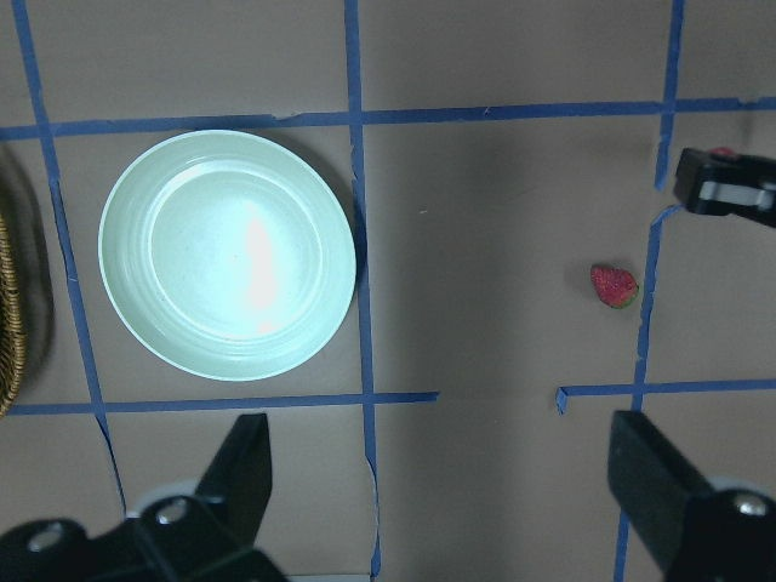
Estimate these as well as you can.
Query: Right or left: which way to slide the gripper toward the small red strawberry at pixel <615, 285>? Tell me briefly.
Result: From what I can see, right.
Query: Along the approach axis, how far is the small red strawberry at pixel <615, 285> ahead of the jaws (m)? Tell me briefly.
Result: 0.297 m more.
